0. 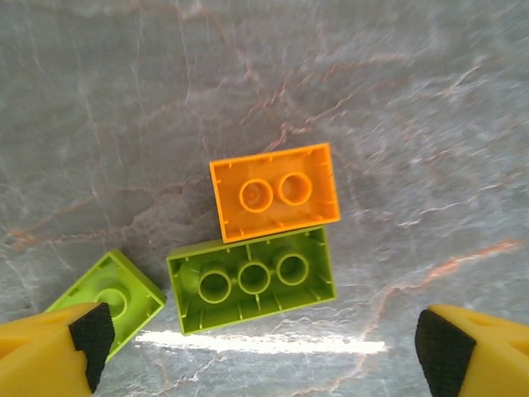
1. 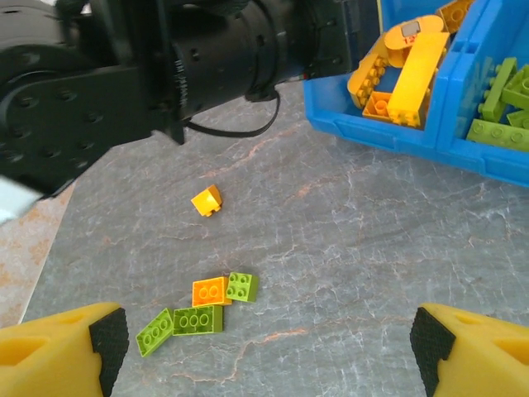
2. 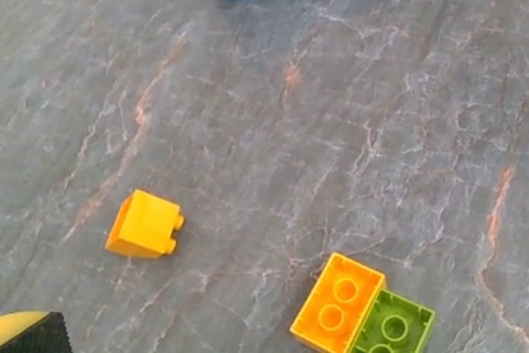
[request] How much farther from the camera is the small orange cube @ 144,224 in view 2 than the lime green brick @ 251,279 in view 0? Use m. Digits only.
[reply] 0.218
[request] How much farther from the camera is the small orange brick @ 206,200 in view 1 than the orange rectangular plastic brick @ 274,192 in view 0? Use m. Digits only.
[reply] 0.331
